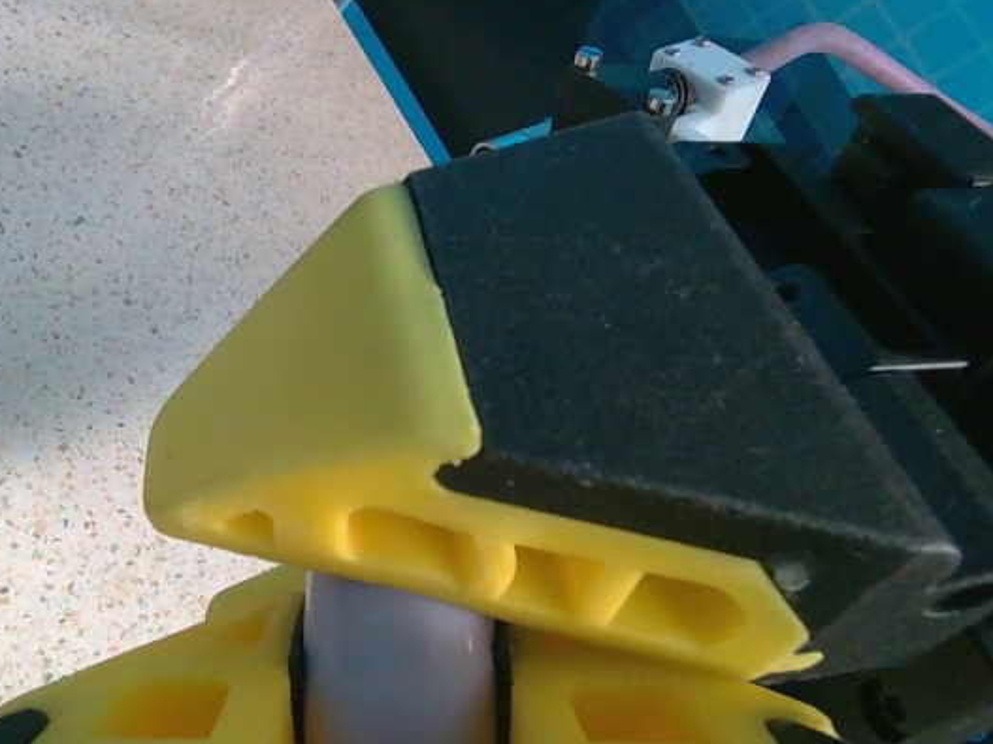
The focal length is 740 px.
Query: Is the fingertip distance to the pale purple case at (394, 699) shorter than 0.06 m?
Result: Yes.
